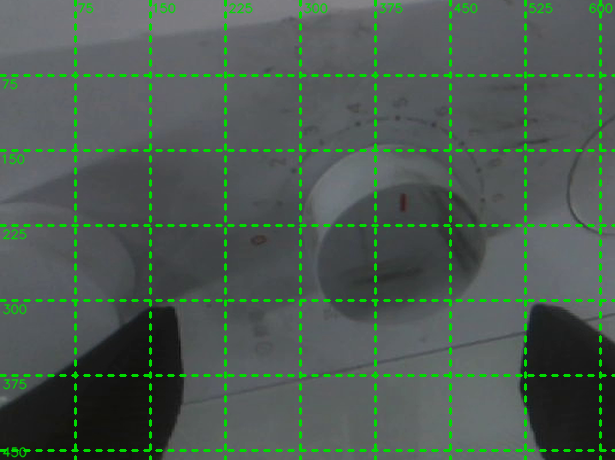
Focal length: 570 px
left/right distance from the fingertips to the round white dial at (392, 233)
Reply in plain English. Centering the tool tip on the round white dial at (392, 233) calls for a sideways translation of 0.8 cm to the right.
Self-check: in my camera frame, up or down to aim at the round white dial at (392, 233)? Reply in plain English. In the gripper's camera frame, the direction toward the round white dial at (392, 233) is up.
